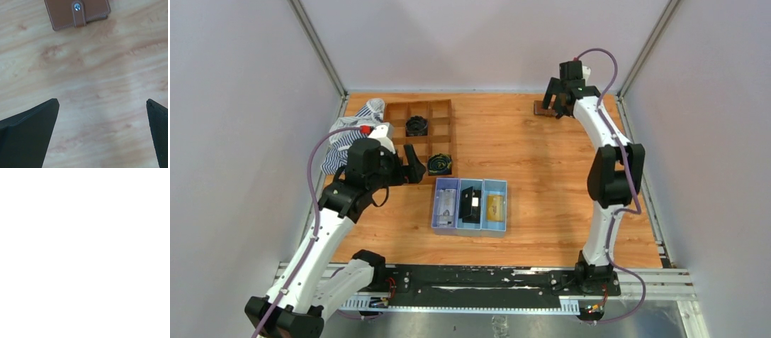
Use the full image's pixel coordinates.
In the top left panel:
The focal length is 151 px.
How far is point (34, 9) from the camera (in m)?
0.281
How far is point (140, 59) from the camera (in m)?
0.281
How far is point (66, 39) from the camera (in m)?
0.284
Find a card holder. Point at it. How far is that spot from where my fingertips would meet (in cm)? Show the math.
Where the fingertips would meet: pixel (100, 103), depth ≈ 14.9 cm
Card holder: pixel (77, 12), depth ≈ 25.0 cm
Forward = object depth − fingertip depth = 25.0 − 14.9 = 10.1 cm
Right of the fingertips ≈ -4.3 cm
Down from the fingertips ≈ -13.8 cm
Straight-line distance = √(forward² + right² + down²) = √(10.1² + (-4.3)² + (-13.8)²) = 17.6 cm
